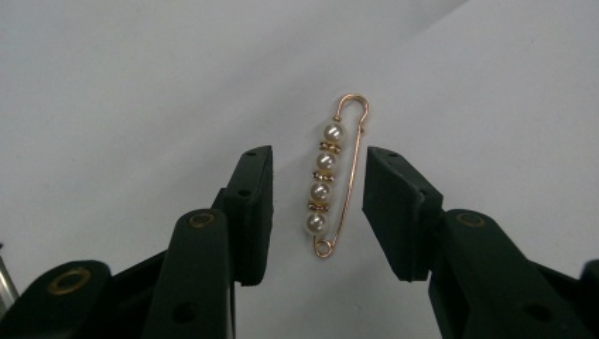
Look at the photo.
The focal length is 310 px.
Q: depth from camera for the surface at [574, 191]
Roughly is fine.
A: 13 centimetres
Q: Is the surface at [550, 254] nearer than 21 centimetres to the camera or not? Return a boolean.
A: true
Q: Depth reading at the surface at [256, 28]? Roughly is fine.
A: 15 centimetres
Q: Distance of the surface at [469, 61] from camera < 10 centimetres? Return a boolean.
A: false
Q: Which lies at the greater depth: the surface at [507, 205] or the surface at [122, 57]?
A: the surface at [122, 57]
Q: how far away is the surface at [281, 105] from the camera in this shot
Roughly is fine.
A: 15 centimetres
